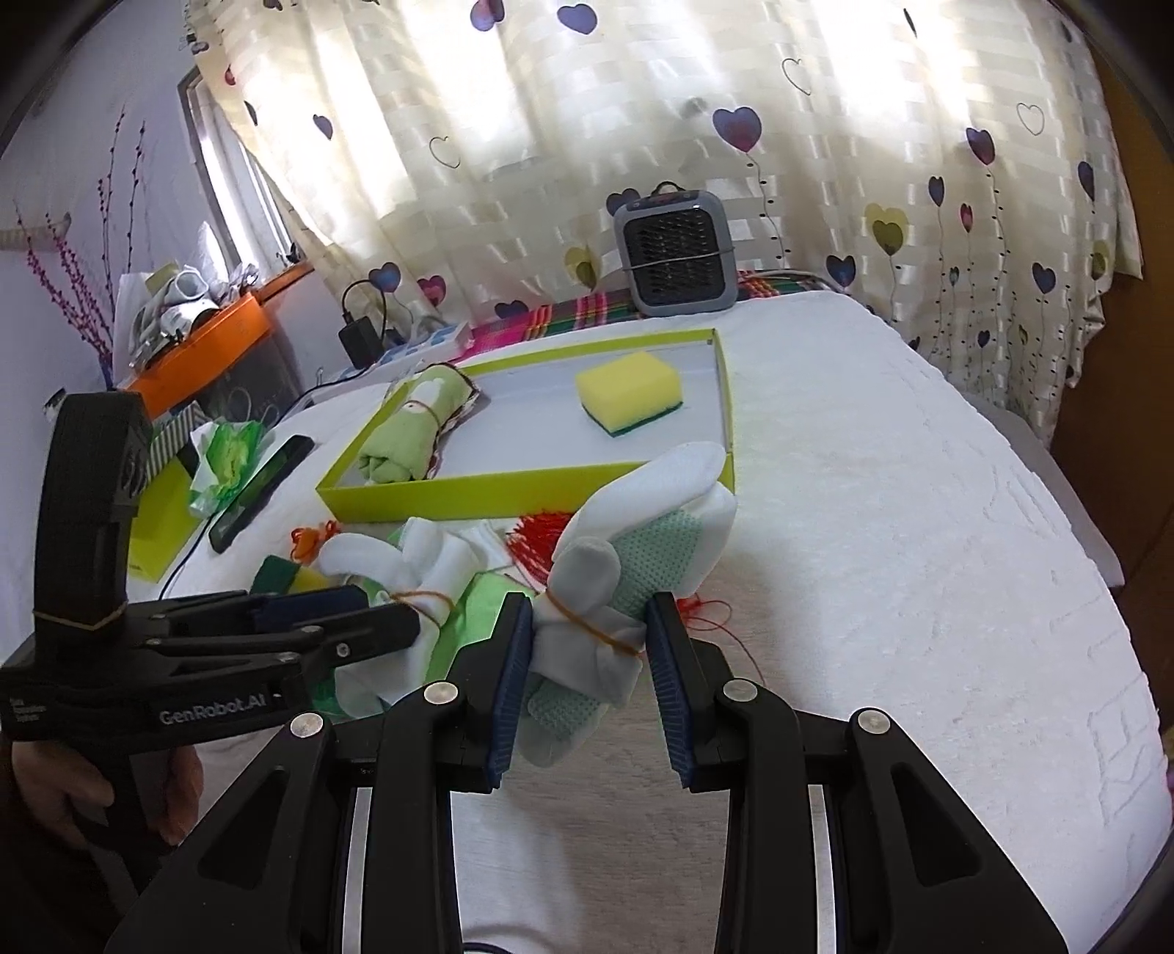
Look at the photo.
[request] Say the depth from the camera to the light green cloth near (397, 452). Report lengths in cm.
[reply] 28.5
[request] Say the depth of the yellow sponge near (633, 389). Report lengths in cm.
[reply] 27.4
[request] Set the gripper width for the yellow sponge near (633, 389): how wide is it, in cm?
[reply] 6.5
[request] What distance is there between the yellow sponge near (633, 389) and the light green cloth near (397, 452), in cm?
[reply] 16.1
